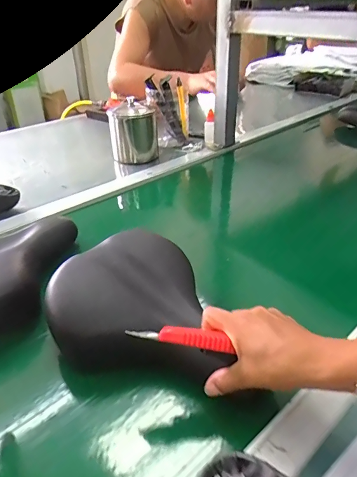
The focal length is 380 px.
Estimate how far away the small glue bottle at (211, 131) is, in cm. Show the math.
Endpoints: (209, 110), (213, 149)
Physical size ~ 9.8 cm
Size in pixels = sqrt((213 - 209)**2 + (149 - 110)**2) = 39 px
Distance = focal length * physical size / size in pixels = 380 * 9.8 / 39 = 95.5 cm
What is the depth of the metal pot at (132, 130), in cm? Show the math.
Endpoints: (132, 97), (132, 165)
Physical size ~ 16.0 cm
Size in pixels = 165 - 97 = 68 px
Distance = focal length * physical size / size in pixels = 380 * 16.0 / 68 = 89.4 cm
